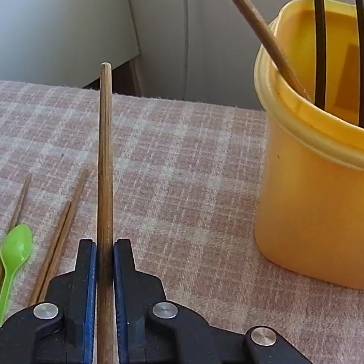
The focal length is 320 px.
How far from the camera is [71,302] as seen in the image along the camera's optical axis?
0.079 metres

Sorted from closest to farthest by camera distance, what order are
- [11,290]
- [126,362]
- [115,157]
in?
[126,362] → [11,290] → [115,157]

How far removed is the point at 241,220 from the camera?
0.748ft

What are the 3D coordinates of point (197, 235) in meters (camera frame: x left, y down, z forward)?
(-0.011, 0.037, 0.222)

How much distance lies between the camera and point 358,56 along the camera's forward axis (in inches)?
6.43

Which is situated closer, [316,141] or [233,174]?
[316,141]

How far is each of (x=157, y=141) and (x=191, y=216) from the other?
0.254 feet

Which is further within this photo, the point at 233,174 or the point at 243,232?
the point at 233,174

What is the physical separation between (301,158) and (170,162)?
0.155 metres

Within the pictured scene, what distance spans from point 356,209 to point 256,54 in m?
0.300

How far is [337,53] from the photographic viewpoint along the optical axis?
0.166 metres

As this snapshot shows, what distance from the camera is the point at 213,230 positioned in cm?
22.4

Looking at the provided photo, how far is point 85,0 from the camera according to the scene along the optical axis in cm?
42.7

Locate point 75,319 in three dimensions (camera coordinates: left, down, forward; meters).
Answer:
(0.026, 0.036, 0.073)

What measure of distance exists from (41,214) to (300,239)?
0.189m

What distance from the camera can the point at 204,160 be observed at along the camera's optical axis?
10.18 inches

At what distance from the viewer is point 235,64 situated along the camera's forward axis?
405 millimetres

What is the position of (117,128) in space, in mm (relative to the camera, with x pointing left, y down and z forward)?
(59, -49, 283)

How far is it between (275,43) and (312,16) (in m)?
0.082

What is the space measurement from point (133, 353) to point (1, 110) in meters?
0.329

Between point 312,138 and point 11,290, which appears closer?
point 312,138

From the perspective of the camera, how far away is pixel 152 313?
7.9cm

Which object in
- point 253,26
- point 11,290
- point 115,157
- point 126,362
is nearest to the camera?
point 126,362
